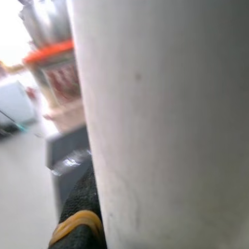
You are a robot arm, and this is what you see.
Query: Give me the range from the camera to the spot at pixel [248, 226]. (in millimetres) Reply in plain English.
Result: I'd estimate 58 millimetres.
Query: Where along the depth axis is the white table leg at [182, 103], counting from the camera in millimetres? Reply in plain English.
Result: The white table leg at [182, 103] sits about 47 millimetres away.
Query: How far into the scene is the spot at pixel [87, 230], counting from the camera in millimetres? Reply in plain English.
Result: Its depth is about 64 millimetres.
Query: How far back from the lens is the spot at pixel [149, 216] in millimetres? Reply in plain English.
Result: About 60 millimetres.
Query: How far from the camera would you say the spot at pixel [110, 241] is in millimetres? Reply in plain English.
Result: 70 millimetres, roughly.
